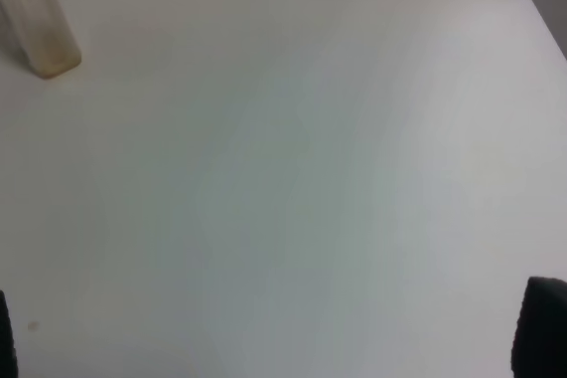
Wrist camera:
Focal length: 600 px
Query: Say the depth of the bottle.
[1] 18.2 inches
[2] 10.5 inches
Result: 1
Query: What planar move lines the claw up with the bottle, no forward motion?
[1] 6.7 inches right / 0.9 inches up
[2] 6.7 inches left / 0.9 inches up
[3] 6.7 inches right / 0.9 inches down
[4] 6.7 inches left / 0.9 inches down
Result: 2
